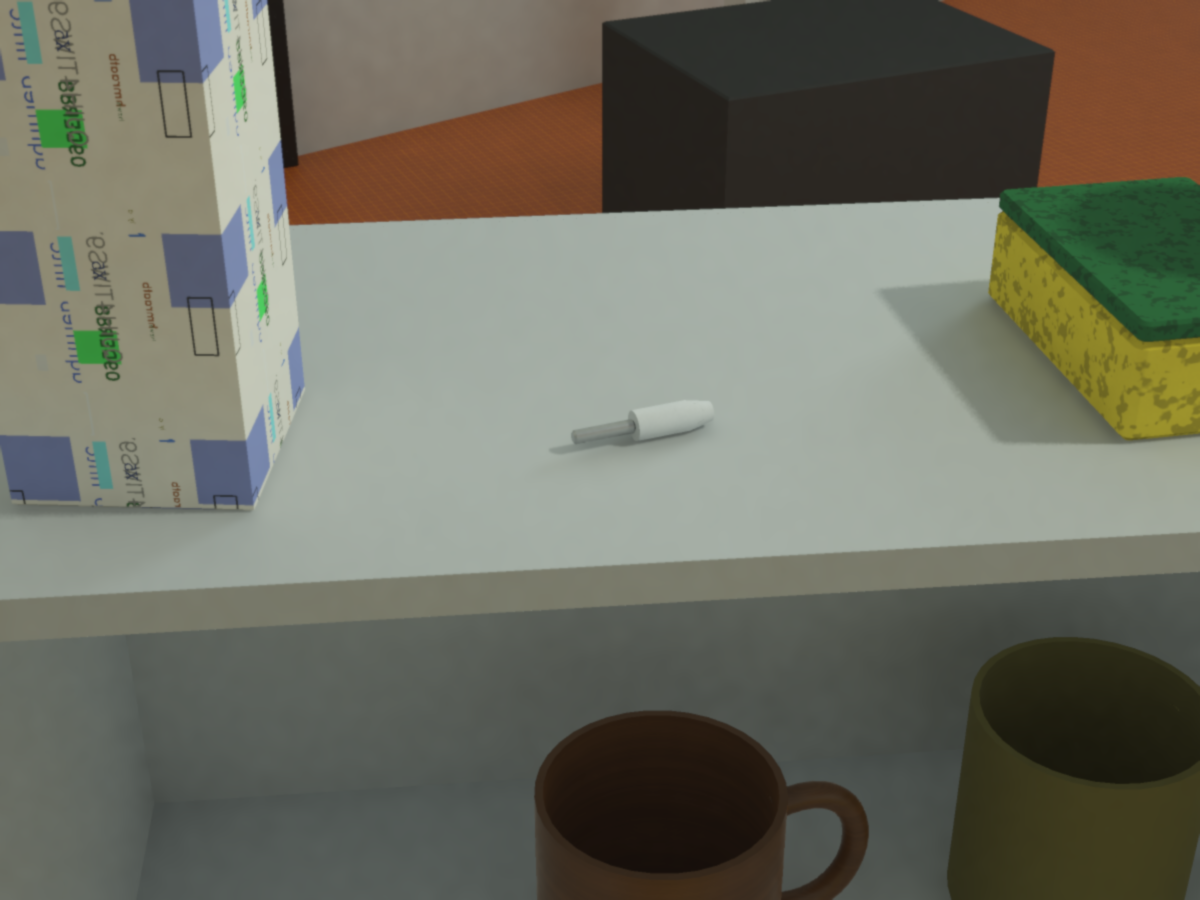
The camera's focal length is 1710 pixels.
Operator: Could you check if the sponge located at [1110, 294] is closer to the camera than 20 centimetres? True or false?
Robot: false
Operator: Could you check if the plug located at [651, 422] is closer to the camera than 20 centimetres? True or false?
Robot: false
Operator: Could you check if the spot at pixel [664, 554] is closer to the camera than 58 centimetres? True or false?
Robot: true
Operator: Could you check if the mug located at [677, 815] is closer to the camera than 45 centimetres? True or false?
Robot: false
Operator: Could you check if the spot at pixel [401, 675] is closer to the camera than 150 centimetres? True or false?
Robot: true
